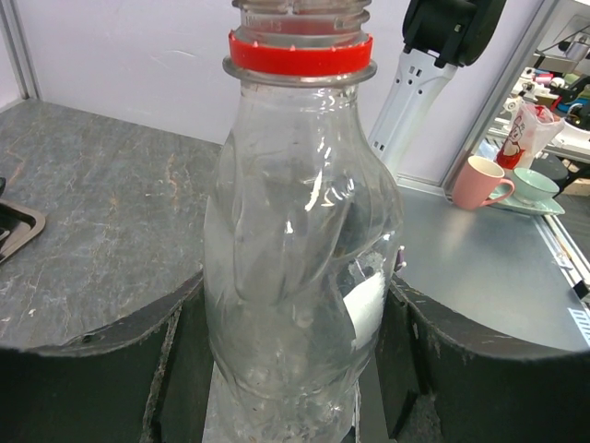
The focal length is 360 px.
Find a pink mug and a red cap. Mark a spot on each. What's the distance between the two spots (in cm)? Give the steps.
Pink mug: pixel (480, 175), depth ≈ 77.3 cm
Red cap: pixel (336, 60), depth ≈ 6.9 cm
Gap in the image plane ≈ 38.8 cm
Depth gap = 77.3 - 6.9 = 70.4 cm
Distance = sqrt(gap in the image plane^2 + depth gap^2) = sqrt(38.8^2 + 70.4^2) = 80.4 cm
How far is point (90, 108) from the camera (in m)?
0.856
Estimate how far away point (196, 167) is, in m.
0.746
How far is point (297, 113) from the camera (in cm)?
7.7
